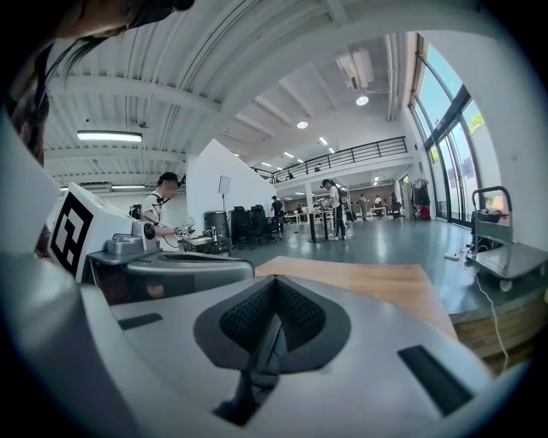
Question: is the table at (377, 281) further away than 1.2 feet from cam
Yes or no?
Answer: Yes.

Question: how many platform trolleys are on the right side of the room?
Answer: There is one platform trolley on the right.

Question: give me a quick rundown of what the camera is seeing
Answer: It's a wide fisheye view of a big, bright workshop or office space with a white ceiling and tall windows on the right. Grey and black gripper hardware fills the foreground, with a light wood surface just past it. Several people are standing around further back, near desks and black chairs.

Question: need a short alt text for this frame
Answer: Fisheye gripper view of a bright, open workshop

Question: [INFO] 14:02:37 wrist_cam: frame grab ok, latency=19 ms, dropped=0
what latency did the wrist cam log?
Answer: The logged latency was 19 ms.

